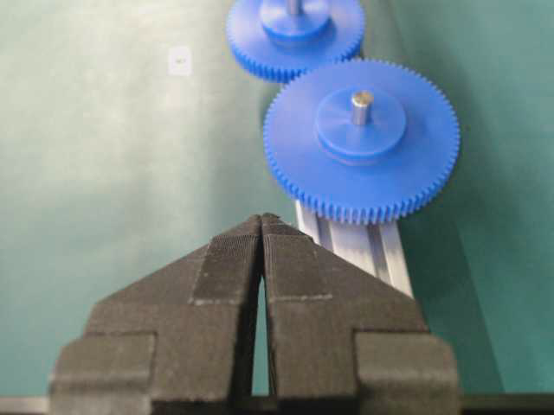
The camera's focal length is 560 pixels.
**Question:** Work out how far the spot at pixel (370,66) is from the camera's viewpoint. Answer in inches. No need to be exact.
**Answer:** 15

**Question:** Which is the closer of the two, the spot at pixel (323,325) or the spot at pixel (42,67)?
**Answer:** spot at pixel (323,325)

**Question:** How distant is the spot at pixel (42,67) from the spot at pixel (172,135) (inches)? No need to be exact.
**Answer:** 6

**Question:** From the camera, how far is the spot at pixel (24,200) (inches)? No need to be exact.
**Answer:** 16

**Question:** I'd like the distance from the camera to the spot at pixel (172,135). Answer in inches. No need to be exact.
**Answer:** 17

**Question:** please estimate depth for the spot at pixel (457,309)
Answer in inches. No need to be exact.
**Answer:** 13

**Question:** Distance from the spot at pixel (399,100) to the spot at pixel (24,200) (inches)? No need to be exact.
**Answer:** 11

